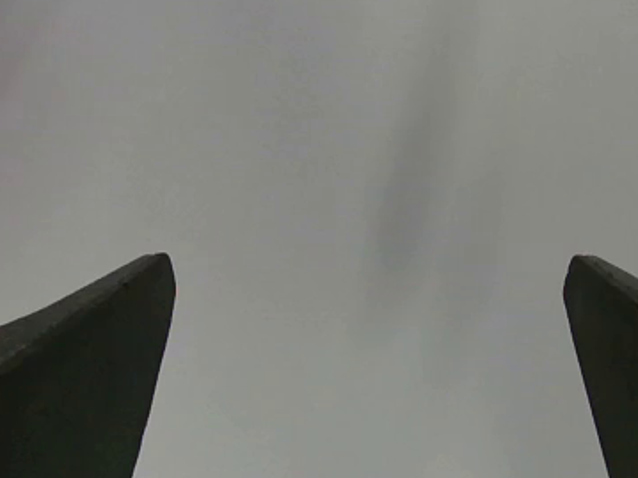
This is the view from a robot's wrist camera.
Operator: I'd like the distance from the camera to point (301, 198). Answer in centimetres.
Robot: 40.1 centimetres
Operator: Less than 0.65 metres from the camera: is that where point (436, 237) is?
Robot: yes
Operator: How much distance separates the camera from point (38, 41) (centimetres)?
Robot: 43.8 centimetres
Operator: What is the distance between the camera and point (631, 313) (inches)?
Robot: 4.4 inches
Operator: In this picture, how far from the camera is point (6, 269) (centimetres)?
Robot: 43.6 centimetres
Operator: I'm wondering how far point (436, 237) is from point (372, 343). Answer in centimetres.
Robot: 6.9 centimetres
